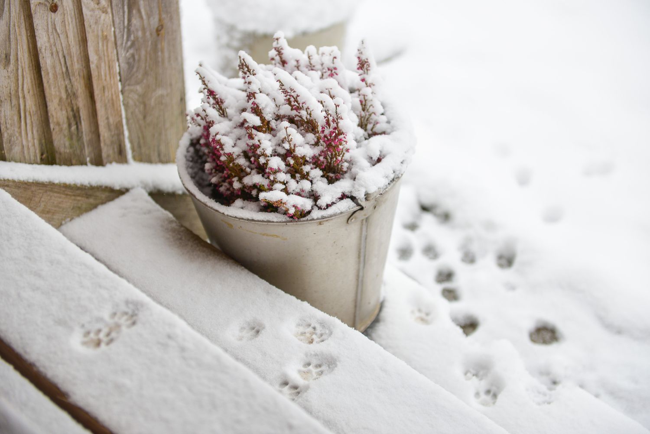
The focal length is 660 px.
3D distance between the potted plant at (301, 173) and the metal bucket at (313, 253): 0.094m
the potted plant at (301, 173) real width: 0.245m
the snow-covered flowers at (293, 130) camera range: 0.670m
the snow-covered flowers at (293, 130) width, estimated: 0.208m
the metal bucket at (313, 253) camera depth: 0.723m
